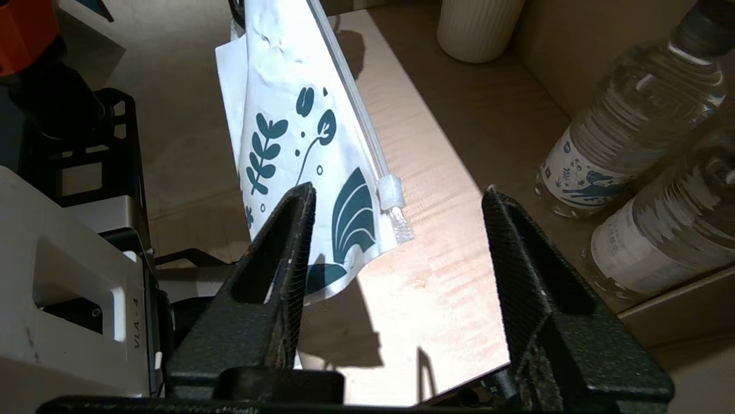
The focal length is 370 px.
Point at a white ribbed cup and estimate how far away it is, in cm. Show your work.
Position in the image: (476, 29)
Opposite edges: (437, 31), (513, 31)
Apparent span = 513 − 437 = 76 px
True span ≈ 9.2 cm
Depth = focal length × true span ÷ apparent span = 370 × 9.2 ÷ 76 = 44.8 cm
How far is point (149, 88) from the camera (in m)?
1.74
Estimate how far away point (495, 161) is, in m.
0.39
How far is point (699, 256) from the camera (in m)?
0.23
